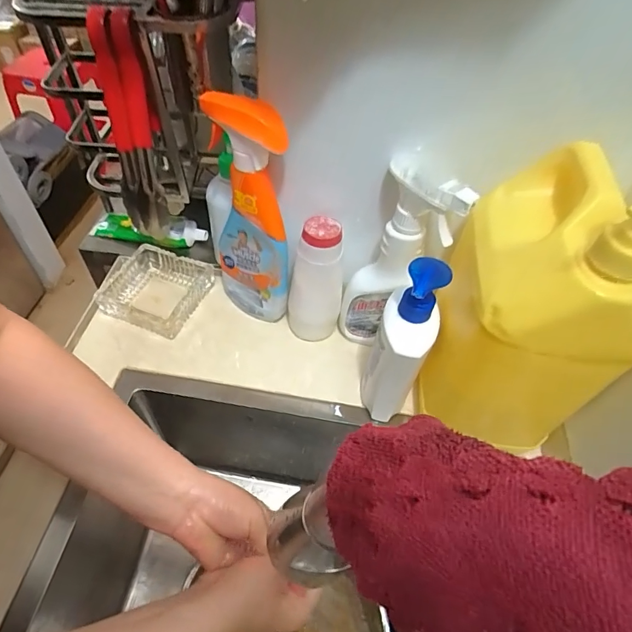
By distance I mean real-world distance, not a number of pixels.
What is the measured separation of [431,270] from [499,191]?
9.6 cm

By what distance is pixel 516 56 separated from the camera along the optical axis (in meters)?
0.417

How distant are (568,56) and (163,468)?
0.505 m

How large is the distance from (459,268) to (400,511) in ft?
1.299

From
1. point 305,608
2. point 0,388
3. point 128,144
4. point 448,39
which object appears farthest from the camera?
point 128,144

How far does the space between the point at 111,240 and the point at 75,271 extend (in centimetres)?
124.4

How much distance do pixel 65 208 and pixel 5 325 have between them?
1.651 meters

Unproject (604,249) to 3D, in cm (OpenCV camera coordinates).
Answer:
(17.5, -3.9, 28.7)

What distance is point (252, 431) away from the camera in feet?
1.788

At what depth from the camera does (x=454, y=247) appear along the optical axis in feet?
1.454

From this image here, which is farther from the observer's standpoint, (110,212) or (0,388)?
(110,212)

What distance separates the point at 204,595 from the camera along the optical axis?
1.020 ft

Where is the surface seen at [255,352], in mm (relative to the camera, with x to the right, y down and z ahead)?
(-82, 51, 550)

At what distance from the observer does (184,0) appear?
0.406 metres

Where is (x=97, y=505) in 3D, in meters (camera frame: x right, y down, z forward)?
(-0.509, 0.444, 0.909)

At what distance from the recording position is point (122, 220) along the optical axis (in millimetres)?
684

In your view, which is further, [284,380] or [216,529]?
[284,380]

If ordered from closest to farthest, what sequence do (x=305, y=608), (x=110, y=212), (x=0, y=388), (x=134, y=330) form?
(x=0, y=388)
(x=305, y=608)
(x=134, y=330)
(x=110, y=212)

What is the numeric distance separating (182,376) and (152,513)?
0.214 metres

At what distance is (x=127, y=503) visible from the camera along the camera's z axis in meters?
0.318

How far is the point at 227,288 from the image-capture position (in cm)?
58.7

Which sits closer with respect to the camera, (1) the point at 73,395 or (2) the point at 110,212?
(1) the point at 73,395

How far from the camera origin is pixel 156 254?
623 millimetres
